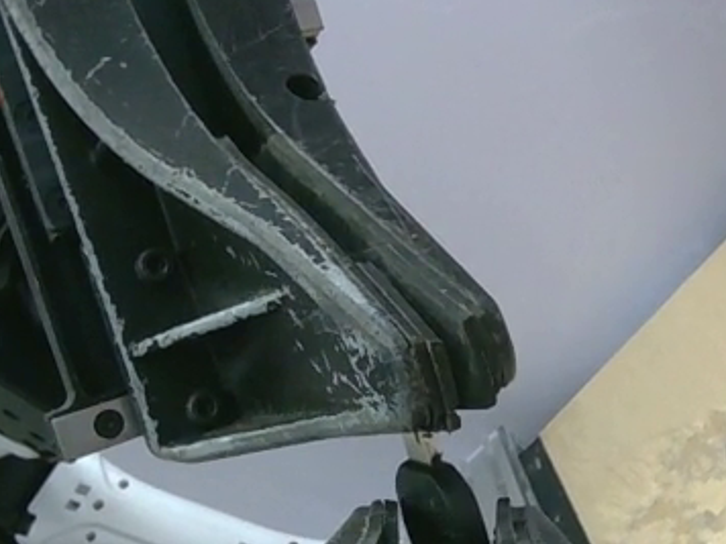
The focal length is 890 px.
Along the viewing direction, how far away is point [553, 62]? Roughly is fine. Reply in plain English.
It's 0.68 m away.

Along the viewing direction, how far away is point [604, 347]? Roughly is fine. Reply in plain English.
It's 0.75 m away.

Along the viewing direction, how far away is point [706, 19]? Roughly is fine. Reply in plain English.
It's 0.67 m away.

